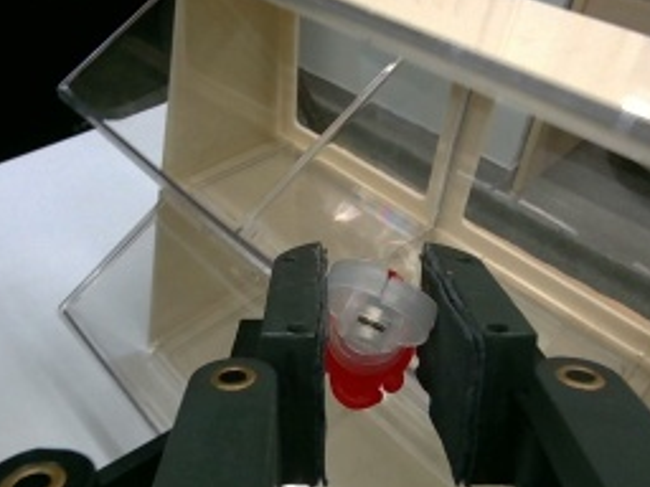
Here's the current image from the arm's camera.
1. Camera-to-point (x=300, y=143) range?
That's 34.8 cm.
2. What is the depth value of point (x=316, y=442)?
7.7 cm, roughly.
3. Along the viewing direction, how far away is point (x=217, y=13)?
Looks like 28.6 cm.
4. closest to cam between point (x=435, y=120) and point (x=648, y=11)?
Going with point (x=435, y=120).
5. How far is point (x=300, y=143) to point (x=316, y=442)?
About 28.6 cm, straight-line.
6. Straight-line distance, point (x=217, y=13) to point (x=102, y=432)?
roughly 25.7 cm
